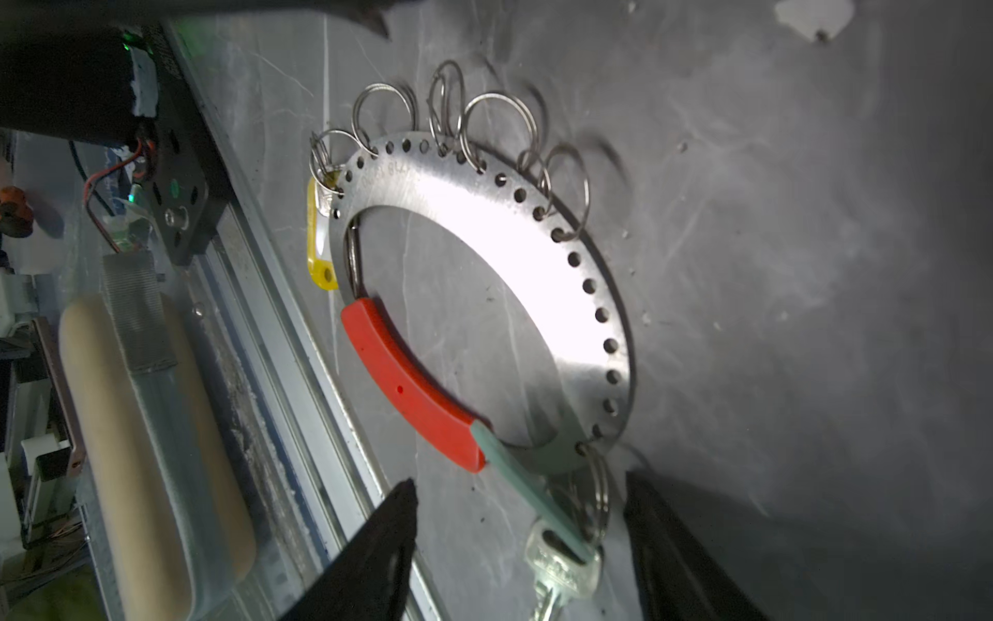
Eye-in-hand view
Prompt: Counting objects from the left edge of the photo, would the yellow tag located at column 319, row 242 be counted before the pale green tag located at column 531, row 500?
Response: yes

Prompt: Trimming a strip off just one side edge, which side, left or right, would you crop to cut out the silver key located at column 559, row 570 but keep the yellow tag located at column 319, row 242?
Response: right

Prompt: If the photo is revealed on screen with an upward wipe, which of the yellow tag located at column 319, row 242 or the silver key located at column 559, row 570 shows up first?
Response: the silver key

